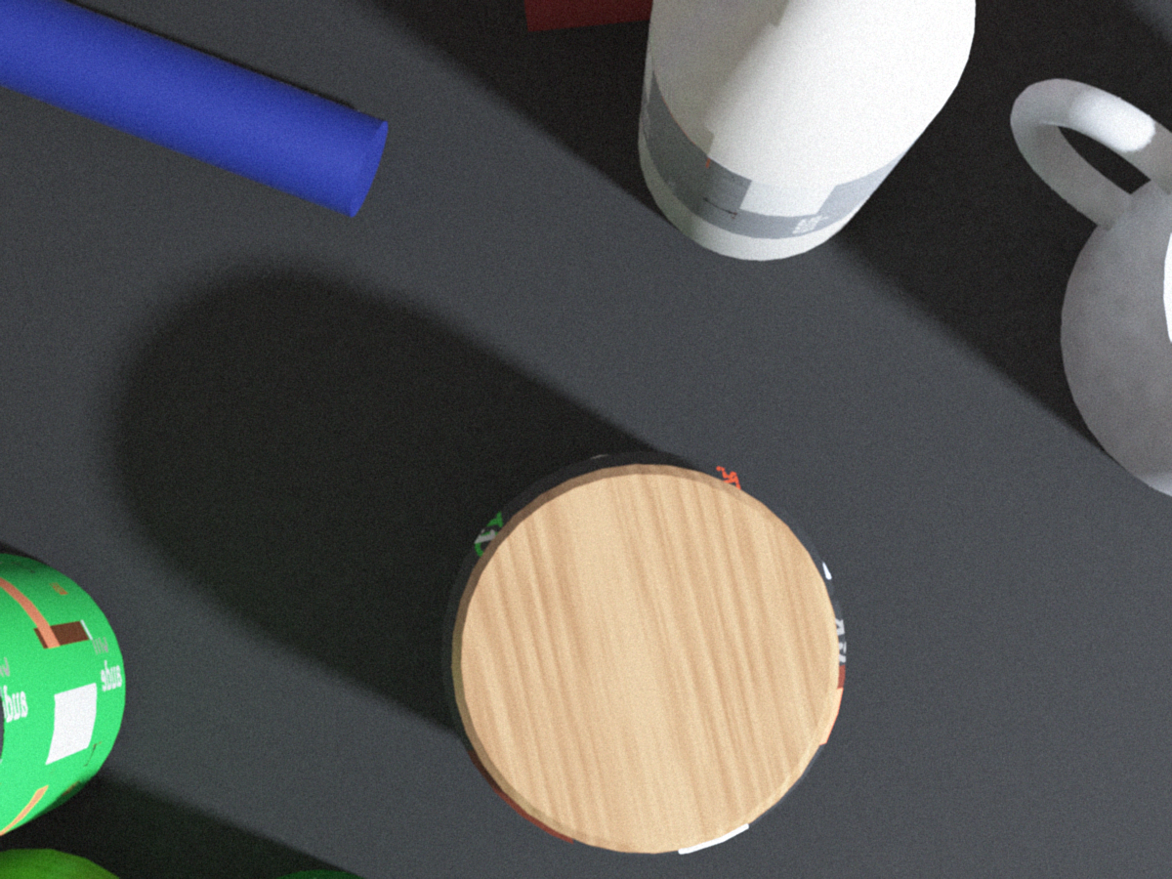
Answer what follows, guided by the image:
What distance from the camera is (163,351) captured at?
556 millimetres

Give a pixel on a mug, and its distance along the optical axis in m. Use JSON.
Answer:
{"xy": [1112, 270], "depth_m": 0.505}

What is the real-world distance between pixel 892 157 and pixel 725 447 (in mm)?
133

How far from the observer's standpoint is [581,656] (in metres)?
0.443

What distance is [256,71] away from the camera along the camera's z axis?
559mm

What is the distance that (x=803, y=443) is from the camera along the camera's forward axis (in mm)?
554

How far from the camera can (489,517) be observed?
55.4 centimetres

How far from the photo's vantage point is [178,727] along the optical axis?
552 millimetres

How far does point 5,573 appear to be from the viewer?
0.501m

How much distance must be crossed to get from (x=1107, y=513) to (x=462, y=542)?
0.521 feet

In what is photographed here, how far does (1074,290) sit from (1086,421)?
3.3cm

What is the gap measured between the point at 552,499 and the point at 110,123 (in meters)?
0.170

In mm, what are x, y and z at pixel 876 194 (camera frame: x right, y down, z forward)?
(72, -61, 557)

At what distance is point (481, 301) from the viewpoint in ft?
1.825

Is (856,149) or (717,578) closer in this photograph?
(856,149)

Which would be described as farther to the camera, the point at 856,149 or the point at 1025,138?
the point at 1025,138

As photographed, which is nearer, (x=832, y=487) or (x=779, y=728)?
(x=779, y=728)

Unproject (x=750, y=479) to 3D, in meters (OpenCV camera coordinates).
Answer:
(0.041, 0.010, 0.554)
